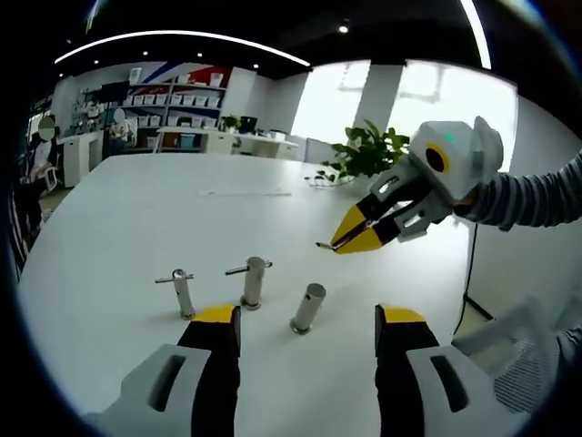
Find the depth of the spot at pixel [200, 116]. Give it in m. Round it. 3.8 metres.
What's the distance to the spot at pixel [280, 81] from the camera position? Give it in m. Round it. 4.6 metres.
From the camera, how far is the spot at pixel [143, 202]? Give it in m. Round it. 0.3 metres.
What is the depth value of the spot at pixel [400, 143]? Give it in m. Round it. 0.7 metres.
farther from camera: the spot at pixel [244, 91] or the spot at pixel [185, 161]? The spot at pixel [244, 91].
